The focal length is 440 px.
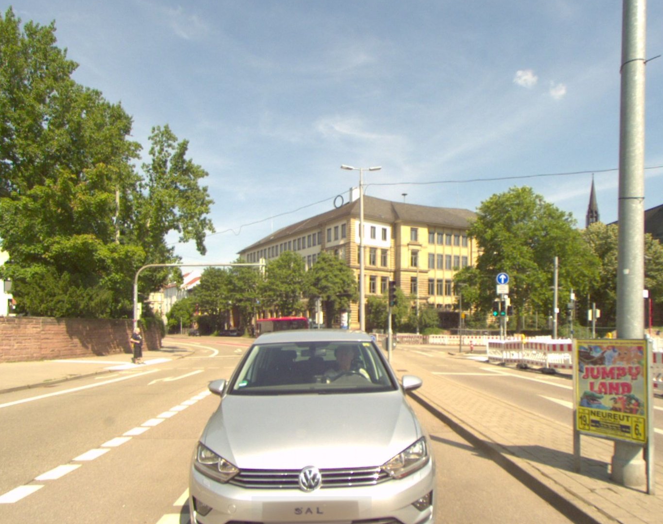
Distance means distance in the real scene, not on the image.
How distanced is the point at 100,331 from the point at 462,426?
84.9ft

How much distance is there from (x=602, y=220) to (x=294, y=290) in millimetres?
46626

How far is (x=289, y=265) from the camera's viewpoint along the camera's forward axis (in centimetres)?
7649

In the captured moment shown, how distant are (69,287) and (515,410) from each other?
79.1 ft

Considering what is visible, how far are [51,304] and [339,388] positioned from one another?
23868mm

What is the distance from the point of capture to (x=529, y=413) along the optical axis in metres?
8.32

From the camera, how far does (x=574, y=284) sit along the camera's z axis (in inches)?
2324

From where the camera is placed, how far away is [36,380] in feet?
48.4

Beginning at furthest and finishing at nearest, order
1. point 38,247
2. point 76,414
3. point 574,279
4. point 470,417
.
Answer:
point 574,279
point 38,247
point 76,414
point 470,417

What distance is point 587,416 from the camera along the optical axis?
150 inches

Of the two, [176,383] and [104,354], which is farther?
[104,354]

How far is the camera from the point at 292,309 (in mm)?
71989

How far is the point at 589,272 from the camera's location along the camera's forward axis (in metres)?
54.8

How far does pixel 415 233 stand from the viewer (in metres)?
79.1

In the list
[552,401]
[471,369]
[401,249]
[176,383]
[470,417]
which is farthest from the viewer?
[401,249]

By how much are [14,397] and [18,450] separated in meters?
7.13

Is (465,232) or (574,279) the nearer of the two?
(574,279)

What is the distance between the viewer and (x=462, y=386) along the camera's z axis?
1227cm

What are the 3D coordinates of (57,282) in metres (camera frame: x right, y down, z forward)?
(-15.15, 1.17, 24.22)

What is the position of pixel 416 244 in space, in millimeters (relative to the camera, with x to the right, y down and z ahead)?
(13893, -2452, 74935)

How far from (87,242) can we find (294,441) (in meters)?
24.1

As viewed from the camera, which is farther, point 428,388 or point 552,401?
point 428,388

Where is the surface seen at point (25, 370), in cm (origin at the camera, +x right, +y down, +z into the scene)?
(-1280, 453, 1769)
